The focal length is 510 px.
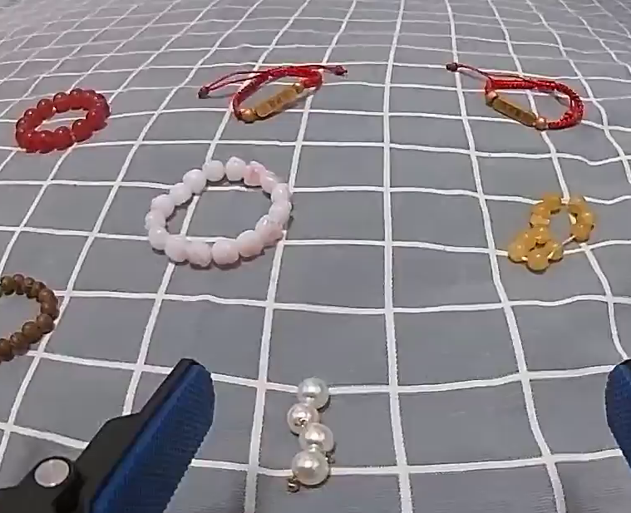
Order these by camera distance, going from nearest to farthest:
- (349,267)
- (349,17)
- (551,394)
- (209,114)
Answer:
(551,394)
(349,267)
(209,114)
(349,17)

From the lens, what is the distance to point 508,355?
0.187m

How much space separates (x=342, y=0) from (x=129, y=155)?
32.7cm

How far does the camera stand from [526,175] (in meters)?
0.263

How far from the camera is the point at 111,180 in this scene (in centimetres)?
27.5

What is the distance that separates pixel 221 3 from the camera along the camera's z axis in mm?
494

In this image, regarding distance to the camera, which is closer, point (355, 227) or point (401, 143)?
point (355, 227)

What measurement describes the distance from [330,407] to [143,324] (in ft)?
0.284

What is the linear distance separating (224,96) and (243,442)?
238mm

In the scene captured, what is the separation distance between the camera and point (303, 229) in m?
0.243

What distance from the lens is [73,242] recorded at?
243 millimetres

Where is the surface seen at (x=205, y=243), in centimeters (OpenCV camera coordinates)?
(-5.0, -0.6, 23.1)

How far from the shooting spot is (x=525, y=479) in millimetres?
149

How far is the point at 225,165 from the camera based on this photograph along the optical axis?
269mm

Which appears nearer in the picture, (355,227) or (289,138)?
(355,227)

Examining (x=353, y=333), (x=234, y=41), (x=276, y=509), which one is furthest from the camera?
(x=234, y=41)

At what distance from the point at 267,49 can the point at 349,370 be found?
0.968 feet

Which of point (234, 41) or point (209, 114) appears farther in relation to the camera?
point (234, 41)

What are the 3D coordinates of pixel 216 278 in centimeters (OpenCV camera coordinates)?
(-4.4, 1.0, 22.5)

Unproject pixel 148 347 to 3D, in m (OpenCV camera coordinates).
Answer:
(-0.069, 0.037, 0.200)

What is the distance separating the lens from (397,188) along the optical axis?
0.260 m

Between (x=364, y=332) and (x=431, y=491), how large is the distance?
0.235 feet
